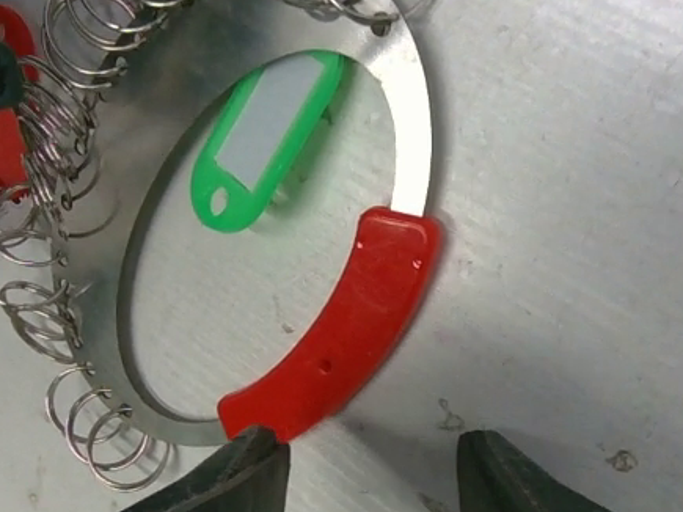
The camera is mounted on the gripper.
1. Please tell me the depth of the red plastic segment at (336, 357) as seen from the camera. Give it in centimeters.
roughly 15.3 cm
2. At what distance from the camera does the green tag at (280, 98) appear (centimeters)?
roughly 14.2 cm
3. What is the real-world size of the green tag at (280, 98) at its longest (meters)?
roughly 0.042 m
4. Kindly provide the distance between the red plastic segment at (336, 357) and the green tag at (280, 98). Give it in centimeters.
roughly 5.6 cm
